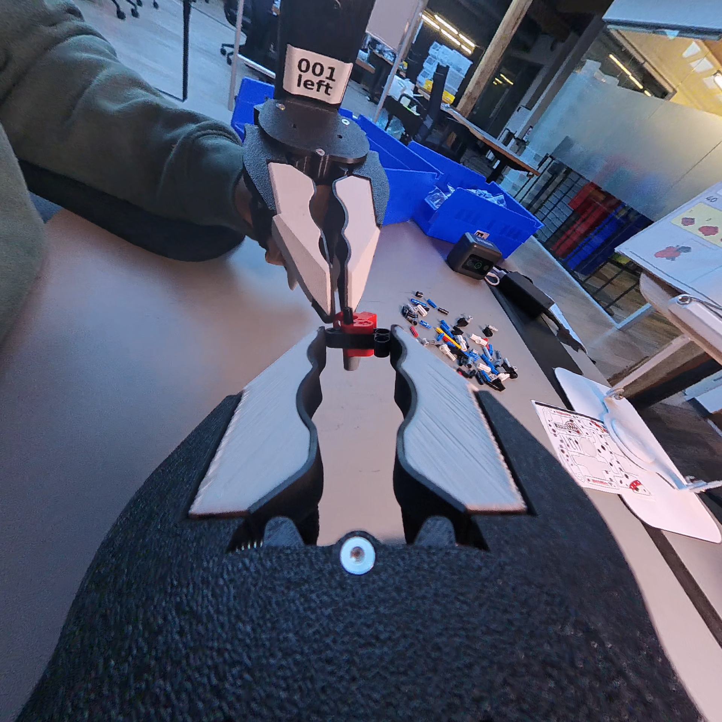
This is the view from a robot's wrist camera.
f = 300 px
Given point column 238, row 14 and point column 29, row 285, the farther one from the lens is point column 238, row 14.
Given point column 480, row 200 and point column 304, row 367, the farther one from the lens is point column 480, row 200.
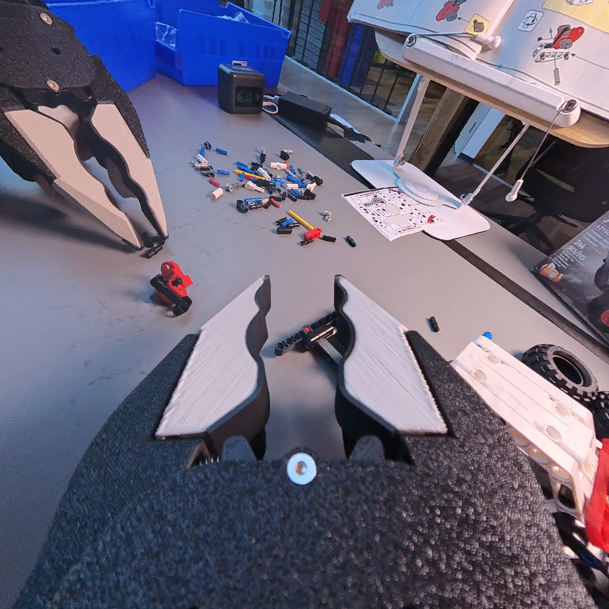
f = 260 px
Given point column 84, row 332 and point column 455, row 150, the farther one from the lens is point column 455, row 150.
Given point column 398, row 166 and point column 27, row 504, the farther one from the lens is point column 398, row 166.
